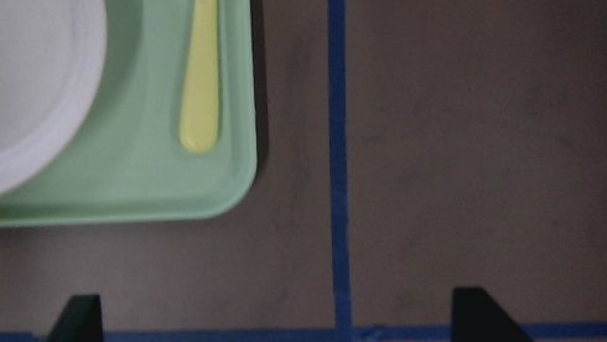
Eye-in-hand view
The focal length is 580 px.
How far is the fingertip position from the plate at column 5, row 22 (inches)? Just the number. 9.8
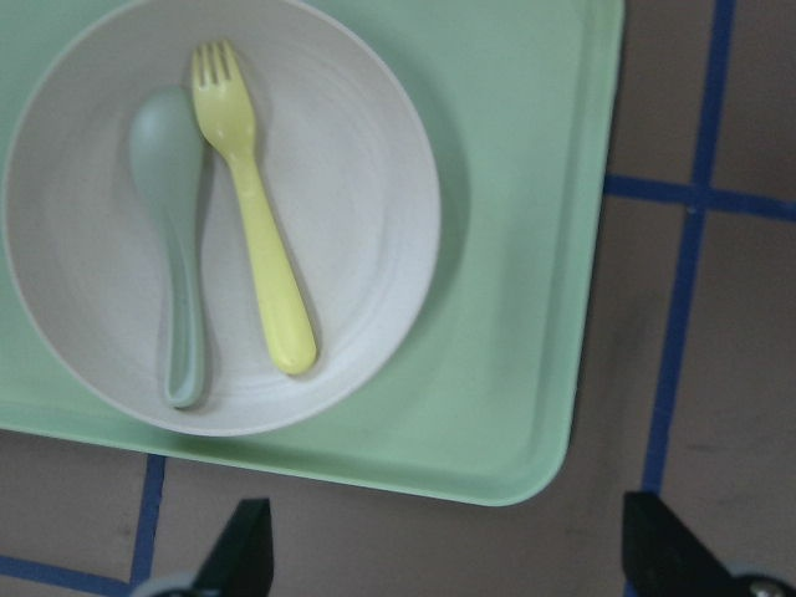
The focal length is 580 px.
How far is the fingertip position from the fork at column 261, row 249 (inches)? Just the number. 6.1
